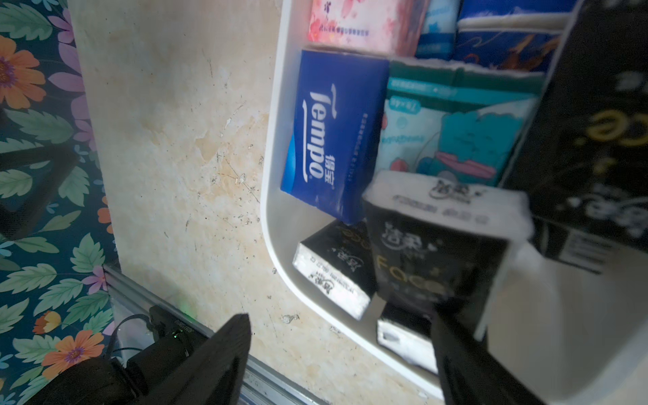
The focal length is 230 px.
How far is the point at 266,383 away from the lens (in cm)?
28.6

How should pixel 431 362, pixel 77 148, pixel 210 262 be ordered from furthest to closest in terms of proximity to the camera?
pixel 77 148
pixel 210 262
pixel 431 362

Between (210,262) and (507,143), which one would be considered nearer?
(507,143)

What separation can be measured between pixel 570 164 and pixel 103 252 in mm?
717

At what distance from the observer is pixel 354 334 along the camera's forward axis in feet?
0.37

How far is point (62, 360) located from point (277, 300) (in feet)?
1.97

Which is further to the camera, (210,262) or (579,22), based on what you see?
(210,262)

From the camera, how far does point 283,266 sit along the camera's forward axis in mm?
137

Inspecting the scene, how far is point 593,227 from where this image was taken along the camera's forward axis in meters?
0.07

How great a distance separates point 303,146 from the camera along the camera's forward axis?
0.390 feet

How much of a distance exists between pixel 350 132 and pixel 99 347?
30.52 inches

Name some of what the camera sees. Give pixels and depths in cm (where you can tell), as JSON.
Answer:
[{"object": "tissues", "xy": [456, 139], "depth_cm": 8.1}, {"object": "black packet", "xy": [438, 246]}, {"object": "Tempo packet", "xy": [332, 132], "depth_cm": 10.9}]

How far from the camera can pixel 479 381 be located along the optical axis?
6.5cm

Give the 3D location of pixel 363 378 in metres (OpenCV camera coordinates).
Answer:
(0.030, 0.155, 0.210)

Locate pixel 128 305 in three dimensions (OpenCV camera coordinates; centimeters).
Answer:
(-42.0, 20.7, 46.8)

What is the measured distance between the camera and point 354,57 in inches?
3.90

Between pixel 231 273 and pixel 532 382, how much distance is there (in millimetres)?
276

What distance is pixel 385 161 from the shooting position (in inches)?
3.86
